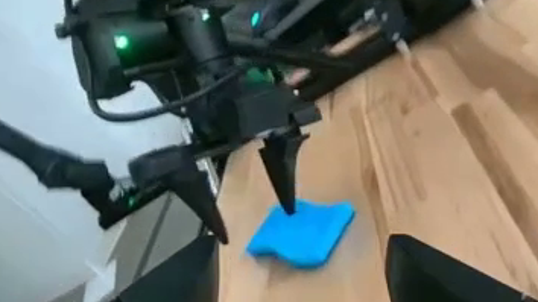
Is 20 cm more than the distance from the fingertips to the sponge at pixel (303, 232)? No.
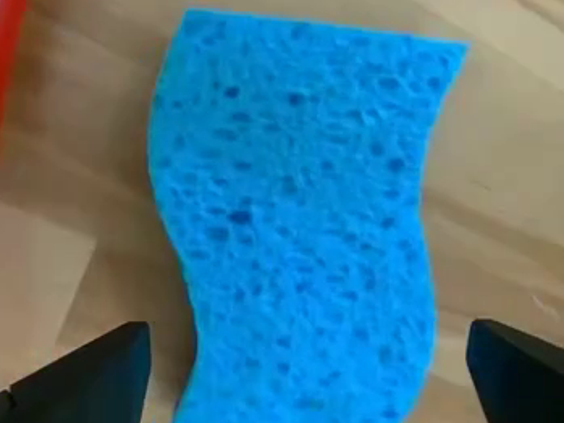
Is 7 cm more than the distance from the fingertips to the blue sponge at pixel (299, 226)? Yes.
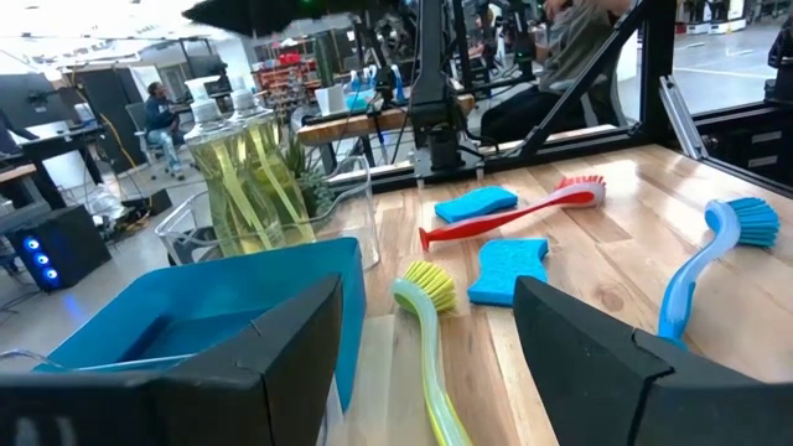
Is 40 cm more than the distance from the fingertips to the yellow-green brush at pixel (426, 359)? Yes.
